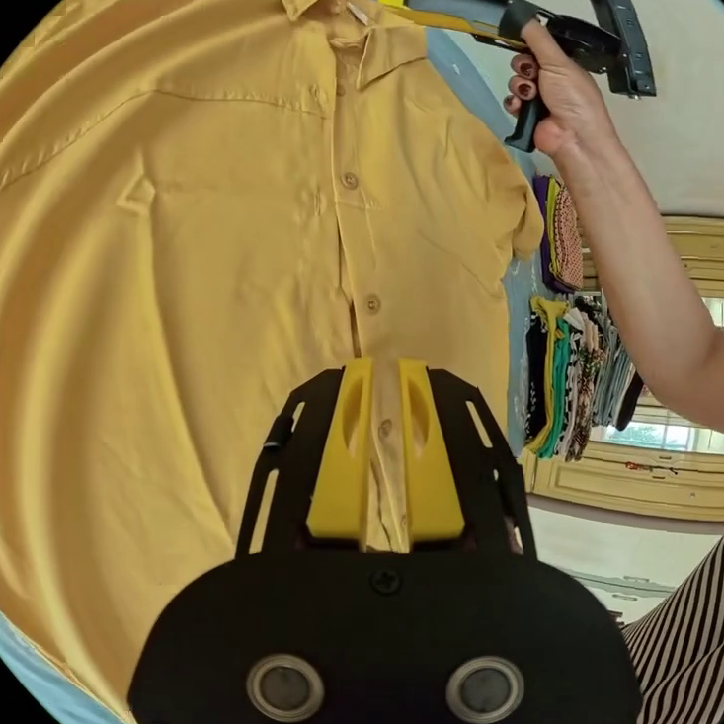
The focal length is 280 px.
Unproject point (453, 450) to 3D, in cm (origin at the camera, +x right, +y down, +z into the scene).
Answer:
(2.7, 2.7, 7.8)

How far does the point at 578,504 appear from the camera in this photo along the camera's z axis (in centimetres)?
118.4

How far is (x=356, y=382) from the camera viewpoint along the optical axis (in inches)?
4.26

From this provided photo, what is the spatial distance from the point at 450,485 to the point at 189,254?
0.13 m

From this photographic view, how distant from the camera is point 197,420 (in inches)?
4.15

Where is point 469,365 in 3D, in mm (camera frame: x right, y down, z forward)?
(109, 4, 268)

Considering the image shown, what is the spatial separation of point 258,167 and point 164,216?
53mm

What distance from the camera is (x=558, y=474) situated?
1.26 metres

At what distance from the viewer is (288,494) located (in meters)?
0.07

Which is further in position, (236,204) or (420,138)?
(420,138)

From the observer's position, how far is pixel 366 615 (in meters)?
0.04

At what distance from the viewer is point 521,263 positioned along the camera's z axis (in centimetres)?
45.1

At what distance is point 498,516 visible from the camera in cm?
5.9

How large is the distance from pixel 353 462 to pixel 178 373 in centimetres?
8.0

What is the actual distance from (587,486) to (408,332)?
171.3 centimetres

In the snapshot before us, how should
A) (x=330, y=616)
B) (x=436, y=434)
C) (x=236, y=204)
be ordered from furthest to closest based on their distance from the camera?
(x=236, y=204) → (x=436, y=434) → (x=330, y=616)

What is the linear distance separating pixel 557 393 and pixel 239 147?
0.61m

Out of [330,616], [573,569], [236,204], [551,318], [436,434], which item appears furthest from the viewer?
[573,569]

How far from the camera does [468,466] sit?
0.07 m

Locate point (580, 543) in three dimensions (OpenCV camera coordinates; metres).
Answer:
(1.298, 1.094, 1.114)

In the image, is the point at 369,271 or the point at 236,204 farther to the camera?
the point at 369,271

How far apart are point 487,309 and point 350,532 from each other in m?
0.29
